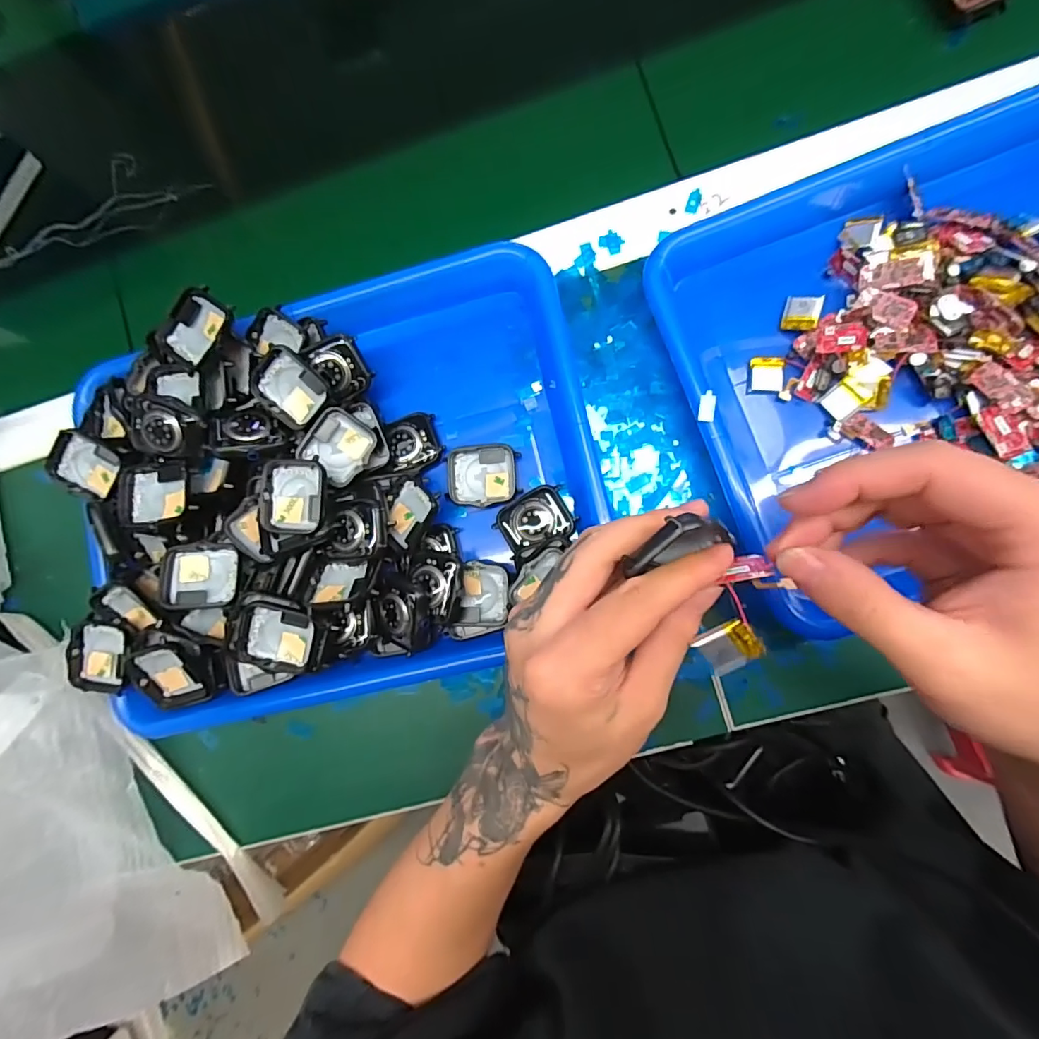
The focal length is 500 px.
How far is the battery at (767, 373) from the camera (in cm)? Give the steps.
Edge pixels: (767, 356), (767, 393)
Physical span ≈ 2.2 cm
Apparent span = 393 − 356 = 37 px
Distance = focal length × physical span ÷ apparent span = 500 × 2.2 ÷ 37 = 29.7 cm
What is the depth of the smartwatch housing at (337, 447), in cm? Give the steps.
Edge pixels: (372, 429), (329, 484)
Physical span ≈ 4.3 cm
Apparent span = √((372 − 329)² + (484 − 429)²) = 70 px
Distance = focal length × physical span ÷ apparent span = 500 × 4.3 ÷ 70 = 30.7 cm
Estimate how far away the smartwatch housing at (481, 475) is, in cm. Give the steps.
Edge pixels: (447, 475), (516, 475)
Physical span ≈ 4.4 cm
Apparent span = 516 − 447 = 69 px
Distance = focal length × physical span ÷ apparent span = 500 × 4.4 ÷ 69 = 31.9 cm
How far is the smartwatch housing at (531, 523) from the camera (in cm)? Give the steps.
Edge pixels: (504, 539), (566, 504)
Physical span ≈ 4.5 cm
Apparent span = √((566 − 504)² + (539 − 504)²) = 71 px
Distance = focal length × physical span ÷ apparent span = 500 × 4.5 ÷ 71 = 31.7 cm
